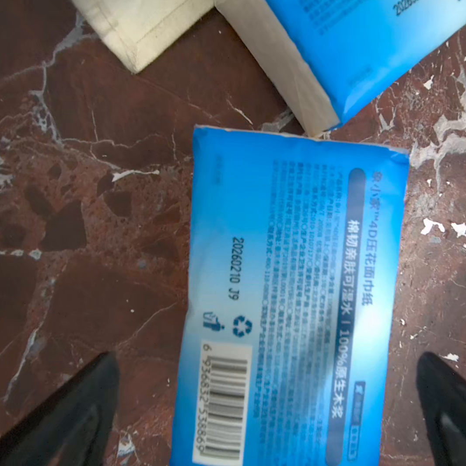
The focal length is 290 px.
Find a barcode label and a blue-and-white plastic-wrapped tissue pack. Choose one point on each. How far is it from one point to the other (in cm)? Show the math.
Barcode label: pixel (224, 359), depth: about 11.6 cm
Blue-and-white plastic-wrapped tissue pack: pixel (297, 204), depth: about 11.6 cm
Offset in the image plane: about 6.4 cm
Depth offset = 11.6 - 11.6 = 0.0 cm
Straight-line distance = sqrt(offset in the image plane^2 + depth offset^2) = sqrt(6.4^2 + 0.0^2) = 6.4 cm
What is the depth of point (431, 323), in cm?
20.1
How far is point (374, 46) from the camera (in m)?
0.12
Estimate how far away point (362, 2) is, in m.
0.12
